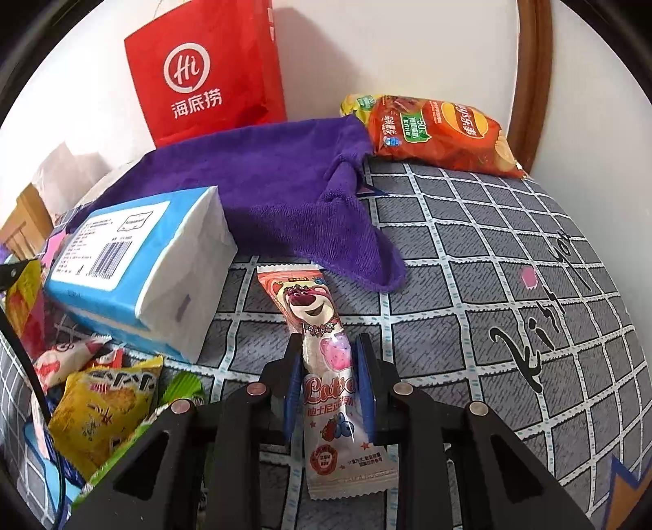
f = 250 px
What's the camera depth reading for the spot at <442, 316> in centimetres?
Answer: Roughly 13 centimeters from the viewpoint.
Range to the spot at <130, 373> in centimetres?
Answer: That's 9 centimeters.
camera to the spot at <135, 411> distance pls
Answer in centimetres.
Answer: About 8 centimeters from the camera.
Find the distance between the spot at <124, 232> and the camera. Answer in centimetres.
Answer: Its depth is about 11 centimeters.
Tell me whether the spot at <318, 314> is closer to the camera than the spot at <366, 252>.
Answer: yes
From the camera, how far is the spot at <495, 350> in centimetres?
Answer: Approximately 11 centimeters.
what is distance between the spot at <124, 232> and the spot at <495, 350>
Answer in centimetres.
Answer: It's about 22 centimeters.
